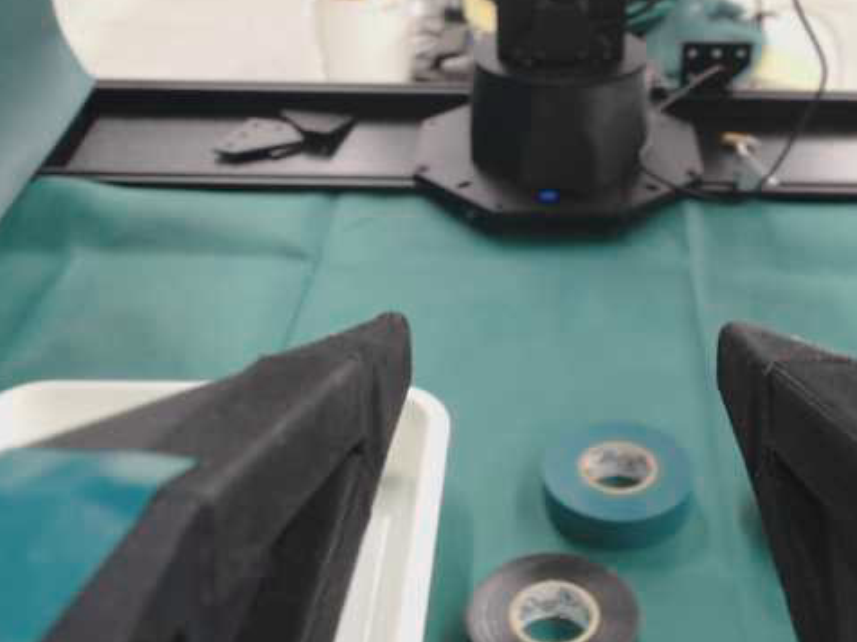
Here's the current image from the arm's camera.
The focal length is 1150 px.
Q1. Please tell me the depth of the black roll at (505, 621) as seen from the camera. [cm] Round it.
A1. 47 cm

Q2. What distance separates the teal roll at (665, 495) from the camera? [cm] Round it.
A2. 54 cm

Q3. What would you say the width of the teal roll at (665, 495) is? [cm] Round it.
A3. 7 cm

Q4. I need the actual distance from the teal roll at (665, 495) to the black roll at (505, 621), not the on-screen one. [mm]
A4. 106 mm

